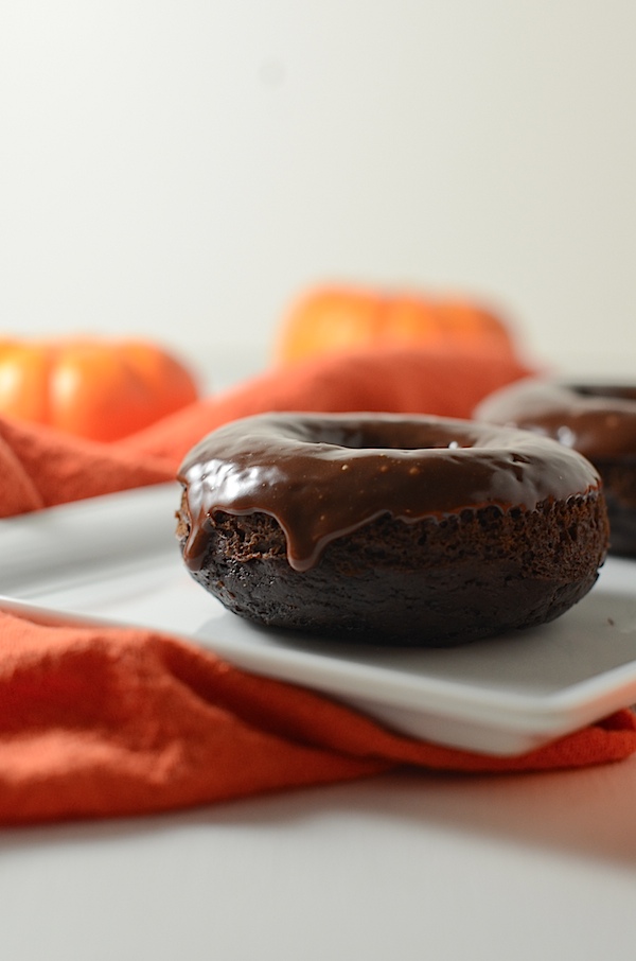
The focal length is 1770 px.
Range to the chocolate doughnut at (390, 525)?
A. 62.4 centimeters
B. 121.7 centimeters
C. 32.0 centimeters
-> C
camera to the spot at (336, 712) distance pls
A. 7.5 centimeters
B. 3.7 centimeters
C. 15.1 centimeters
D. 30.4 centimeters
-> D
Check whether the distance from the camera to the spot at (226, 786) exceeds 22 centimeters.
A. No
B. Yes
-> B
